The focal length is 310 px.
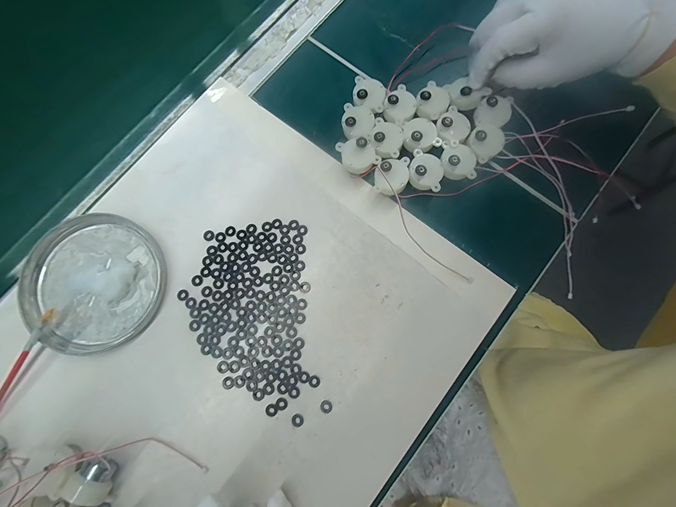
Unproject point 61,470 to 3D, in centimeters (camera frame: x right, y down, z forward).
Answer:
(-22.2, 17.4, 24.6)

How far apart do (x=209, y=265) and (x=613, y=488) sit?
33.4 centimetres

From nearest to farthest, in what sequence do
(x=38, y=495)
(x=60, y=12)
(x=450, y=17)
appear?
1. (x=38, y=495)
2. (x=450, y=17)
3. (x=60, y=12)

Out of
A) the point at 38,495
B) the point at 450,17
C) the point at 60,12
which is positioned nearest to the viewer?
the point at 38,495

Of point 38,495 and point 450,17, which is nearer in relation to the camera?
point 38,495

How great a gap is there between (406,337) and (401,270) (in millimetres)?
63

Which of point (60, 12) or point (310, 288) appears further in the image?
point (60, 12)

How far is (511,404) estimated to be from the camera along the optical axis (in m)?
0.250

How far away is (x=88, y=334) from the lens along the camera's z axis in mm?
291

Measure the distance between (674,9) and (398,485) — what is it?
0.505 metres

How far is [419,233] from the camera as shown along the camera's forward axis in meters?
0.305

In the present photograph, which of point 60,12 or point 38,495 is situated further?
point 60,12

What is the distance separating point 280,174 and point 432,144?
0.154 meters

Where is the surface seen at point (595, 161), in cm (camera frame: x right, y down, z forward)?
(26.1, -9.3, 31.1)

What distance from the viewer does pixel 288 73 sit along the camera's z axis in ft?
1.119

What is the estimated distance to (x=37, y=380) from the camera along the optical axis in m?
0.271

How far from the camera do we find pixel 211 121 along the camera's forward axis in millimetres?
326

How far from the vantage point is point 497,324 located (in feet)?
0.946

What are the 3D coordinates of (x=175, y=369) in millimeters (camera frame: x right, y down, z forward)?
(-149, 106, 281)

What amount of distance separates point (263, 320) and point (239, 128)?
7.96 inches

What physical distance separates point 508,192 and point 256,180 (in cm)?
25.7

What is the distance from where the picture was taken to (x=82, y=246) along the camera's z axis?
1.008 feet

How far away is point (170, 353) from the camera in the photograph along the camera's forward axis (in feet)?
0.928
